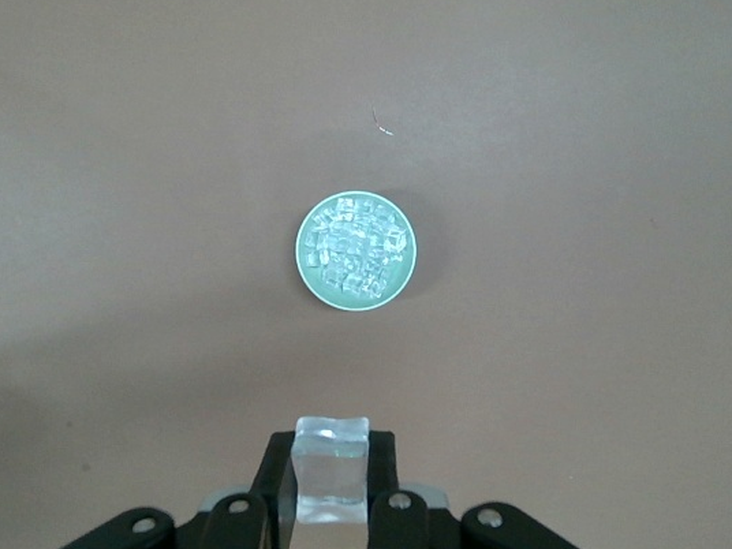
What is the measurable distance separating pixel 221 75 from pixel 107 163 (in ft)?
0.565

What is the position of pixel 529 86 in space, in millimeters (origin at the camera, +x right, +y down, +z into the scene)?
(188, -217, 605)

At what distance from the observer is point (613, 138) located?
613 mm

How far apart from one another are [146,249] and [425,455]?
1.419 feet

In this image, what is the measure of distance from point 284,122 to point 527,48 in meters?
0.292

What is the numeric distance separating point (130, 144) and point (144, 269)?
0.150 m

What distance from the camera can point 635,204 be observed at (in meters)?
0.625

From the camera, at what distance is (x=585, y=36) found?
0.595 metres

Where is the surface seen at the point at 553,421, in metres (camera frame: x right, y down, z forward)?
(0.238, 0.186, 0.669)

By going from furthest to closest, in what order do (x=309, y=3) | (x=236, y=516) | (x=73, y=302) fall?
(x=73, y=302), (x=309, y=3), (x=236, y=516)

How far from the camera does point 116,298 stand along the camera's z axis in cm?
64.9

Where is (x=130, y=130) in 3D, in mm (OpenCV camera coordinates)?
(-277, -170, 617)

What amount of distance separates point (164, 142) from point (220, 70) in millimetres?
107

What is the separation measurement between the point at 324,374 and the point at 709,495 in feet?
1.723

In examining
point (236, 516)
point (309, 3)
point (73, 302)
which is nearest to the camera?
point (236, 516)

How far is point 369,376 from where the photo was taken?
0.661 meters

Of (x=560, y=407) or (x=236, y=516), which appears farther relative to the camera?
(x=560, y=407)

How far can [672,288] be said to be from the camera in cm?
64.0

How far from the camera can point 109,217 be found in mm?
633

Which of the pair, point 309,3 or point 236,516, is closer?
point 236,516

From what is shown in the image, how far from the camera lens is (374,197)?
0.580 metres

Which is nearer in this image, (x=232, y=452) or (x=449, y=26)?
(x=449, y=26)

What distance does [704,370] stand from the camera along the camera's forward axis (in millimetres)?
657
